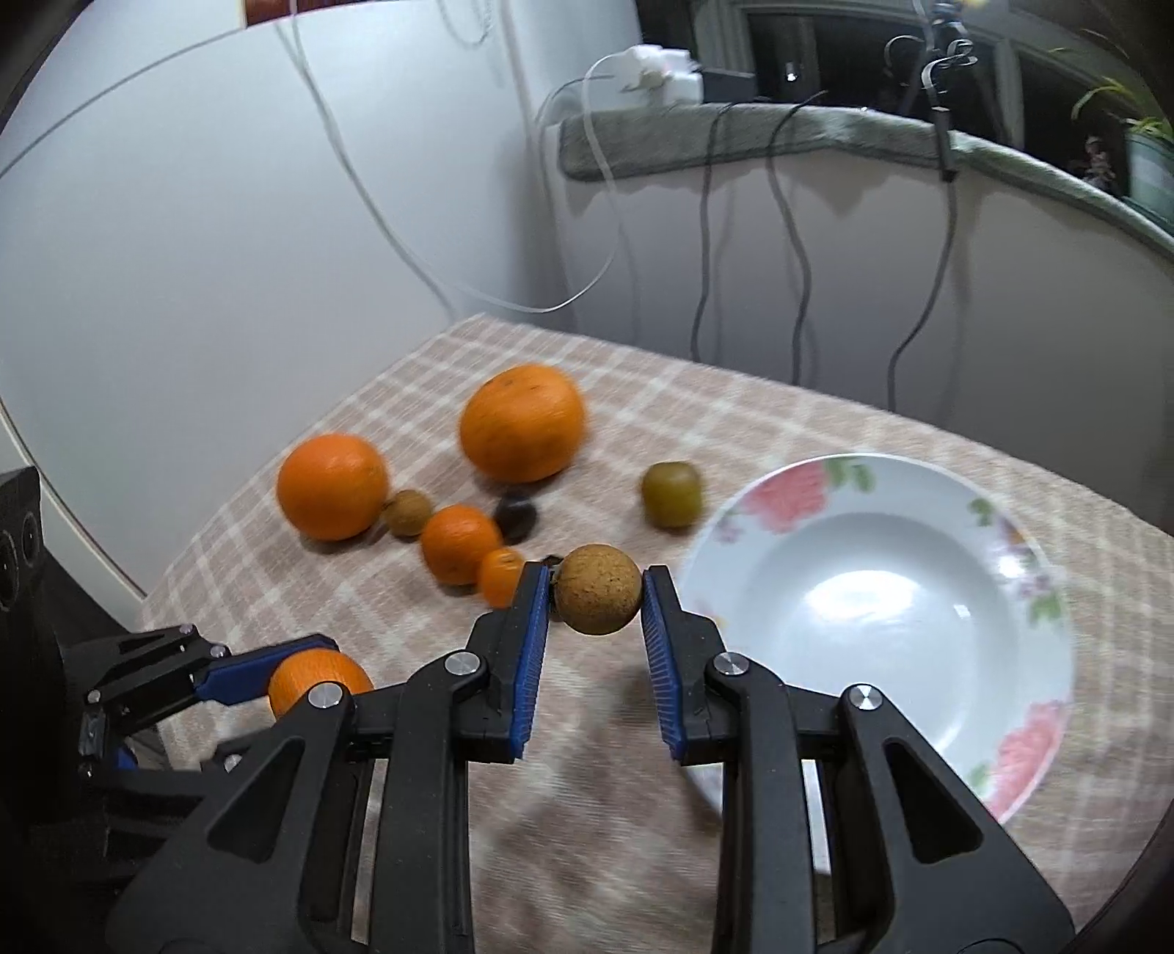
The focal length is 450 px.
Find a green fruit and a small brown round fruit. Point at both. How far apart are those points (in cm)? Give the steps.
Green fruit: at (672, 494), depth: about 20.6 cm
Small brown round fruit: at (596, 599), depth: about 10.8 cm
Gap across the image: about 4.1 cm
Depth gap = 20.6 - 10.8 = 9.8 cm
Straight-line distance = sqrt(gap across the image^2 + depth gap^2) = sqrt(4.1^2 + 9.8^2) = 10.6 cm
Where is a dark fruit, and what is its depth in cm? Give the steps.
Position in the image: (514, 514)
Opposite edges: (505, 493), (527, 537)
Size in pixels = sqrt((527 - 505)^2 + (537 - 493)^2) = 49 px
True size: about 2.5 cm
Distance = focal length * true size / size in pixels = 450 * 2.5 / 49 = 23.0 cm
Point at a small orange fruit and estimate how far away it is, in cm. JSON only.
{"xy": [503, 577], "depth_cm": 18.7}
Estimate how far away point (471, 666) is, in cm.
7.6
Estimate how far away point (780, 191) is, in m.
0.345
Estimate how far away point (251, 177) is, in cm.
23.3
